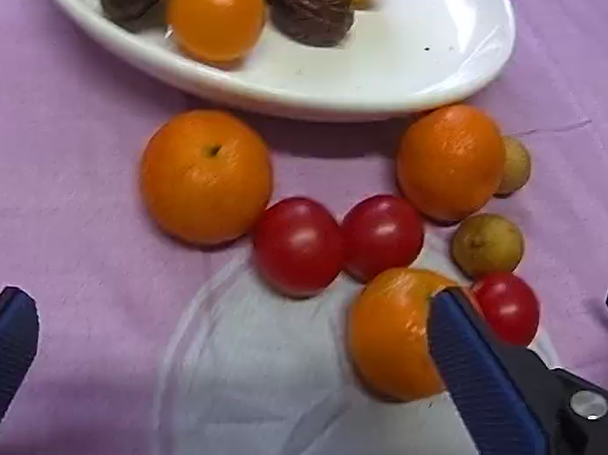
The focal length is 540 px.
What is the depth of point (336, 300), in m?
0.175
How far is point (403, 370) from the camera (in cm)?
14.1
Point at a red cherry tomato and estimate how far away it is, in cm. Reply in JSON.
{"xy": [502, 295], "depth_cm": 15.9}
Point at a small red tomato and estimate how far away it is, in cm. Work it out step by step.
Pixel: (299, 248)
Edge pixels: (297, 197), (297, 296)
Apparent span = 296 - 197 = 99 px
True span ≈ 3.2 cm
Distance = focal length · true span / apparent span = 540 · 3.2 / 99 = 17.5 cm
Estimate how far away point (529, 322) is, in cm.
15.5
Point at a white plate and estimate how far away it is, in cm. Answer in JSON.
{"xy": [440, 32], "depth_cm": 26.8}
